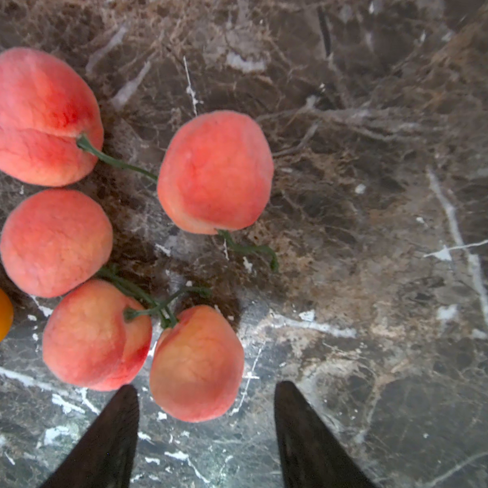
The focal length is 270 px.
<question>The peach at x=38, y=107 is to the right of the end effector, true? True or false?</question>
<answer>false</answer>
<question>wrist view, fingers at the peach at x=38, y=107, up or down? Tell me briefly.</question>
<answer>Move the hand up.</answer>
<question>How far should I advance the hand so its fingertips are level with the peach at x=38, y=107? Tell me briefly.</question>
<answer>Around 3.2 centimetres forward.</answer>
